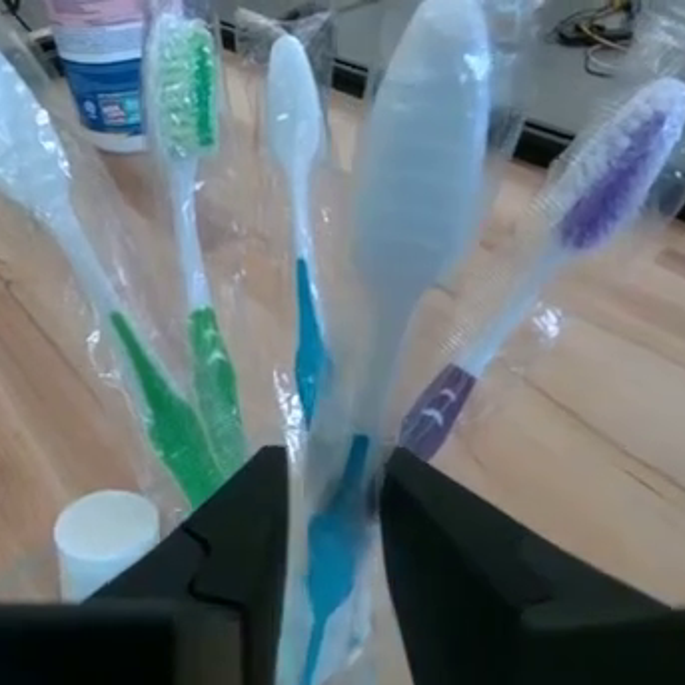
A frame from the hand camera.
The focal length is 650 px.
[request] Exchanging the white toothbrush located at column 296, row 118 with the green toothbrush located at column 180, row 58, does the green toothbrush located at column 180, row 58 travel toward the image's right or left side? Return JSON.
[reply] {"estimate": "right"}
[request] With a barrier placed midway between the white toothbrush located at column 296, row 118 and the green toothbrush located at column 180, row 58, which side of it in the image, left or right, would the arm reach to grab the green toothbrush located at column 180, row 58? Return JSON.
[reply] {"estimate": "left"}
